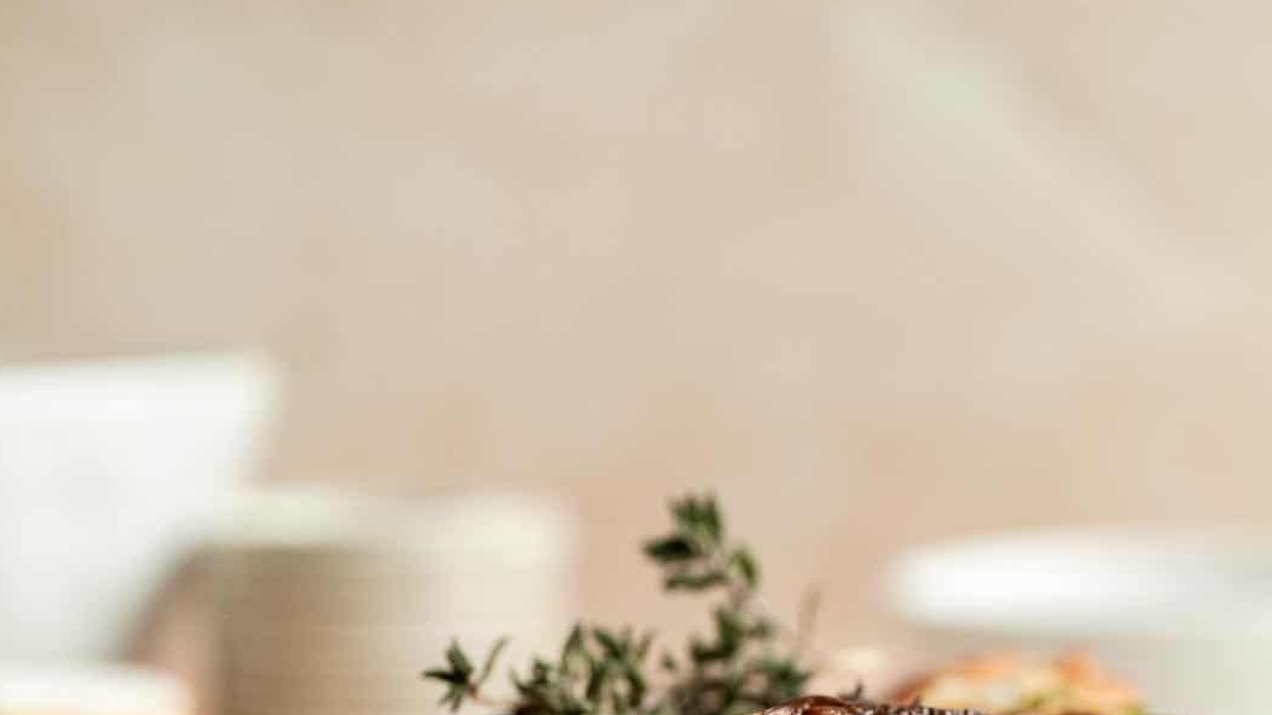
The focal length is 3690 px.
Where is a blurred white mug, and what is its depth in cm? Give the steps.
Position in the image: (375, 615)
Endpoints: (224, 667), (574, 541)
Span in the image = sqrt((574 - 224)^2 + (667 - 541)^2) = 372 px
Actual span ≈ 6.8 cm
Depth = focal length * actual span / span in the image = 3690 * 6.8 / 372 = 67.5 cm
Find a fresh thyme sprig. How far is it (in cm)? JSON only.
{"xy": [643, 680], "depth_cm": 46.8}
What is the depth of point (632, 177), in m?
0.854
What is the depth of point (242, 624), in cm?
68.1
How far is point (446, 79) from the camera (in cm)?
84.1
